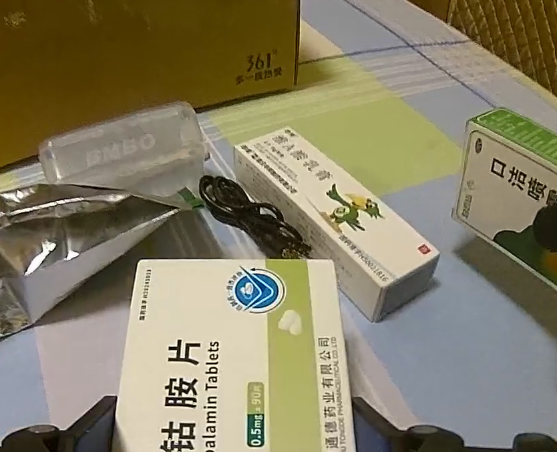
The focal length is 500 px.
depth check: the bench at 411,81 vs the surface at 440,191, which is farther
Of the pair the bench at 411,81 and the surface at 440,191, the one farther out is the bench at 411,81.
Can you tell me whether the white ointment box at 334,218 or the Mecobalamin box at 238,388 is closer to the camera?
In the depth comparison of the white ointment box at 334,218 and the Mecobalamin box at 238,388, the closer one is the Mecobalamin box.
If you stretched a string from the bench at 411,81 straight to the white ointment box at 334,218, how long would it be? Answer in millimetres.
distance from the bench at 411,81 to the white ointment box at 334,218 is roughly 218 mm
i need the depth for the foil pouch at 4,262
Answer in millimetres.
In camera coordinates, the foil pouch at 4,262 has a depth of 197 mm.
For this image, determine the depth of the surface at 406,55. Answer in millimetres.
The camera is separated from the surface at 406,55 by 437 mm.
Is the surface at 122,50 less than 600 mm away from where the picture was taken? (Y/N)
Y
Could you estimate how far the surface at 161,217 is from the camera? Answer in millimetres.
The surface at 161,217 has a depth from the camera of 206 mm.
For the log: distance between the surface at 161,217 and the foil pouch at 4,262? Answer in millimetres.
Measured in 3D, the distance from the surface at 161,217 to the foil pouch at 4,262 is 75 mm.
